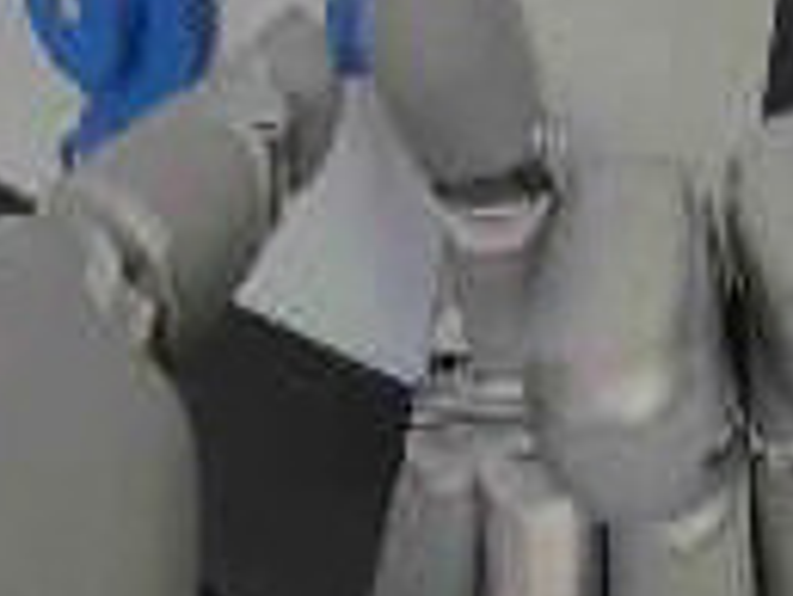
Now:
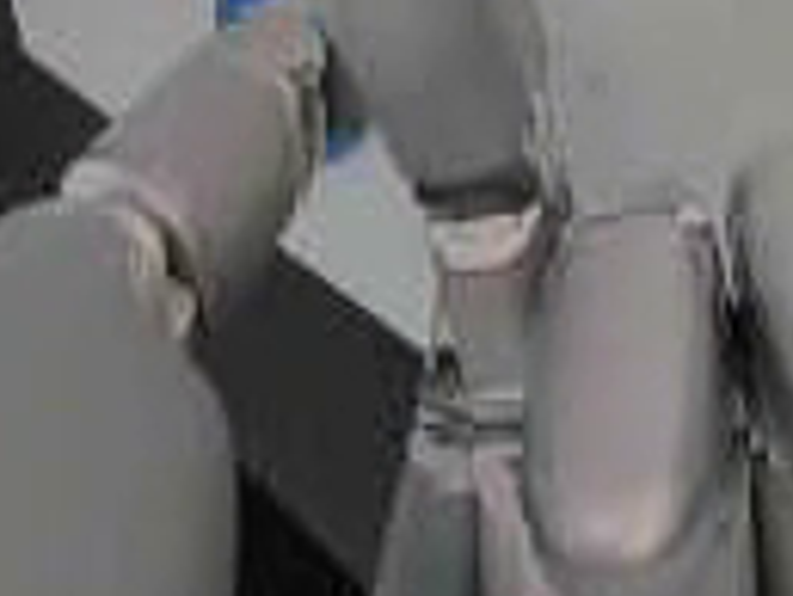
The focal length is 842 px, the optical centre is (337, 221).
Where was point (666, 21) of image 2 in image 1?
out of view
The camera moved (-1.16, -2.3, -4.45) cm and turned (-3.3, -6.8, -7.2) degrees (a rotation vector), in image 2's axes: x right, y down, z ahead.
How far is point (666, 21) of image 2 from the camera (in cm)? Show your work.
In image 1: out of view, so can't triangulate
Estimated depth ≈ 16.0 cm
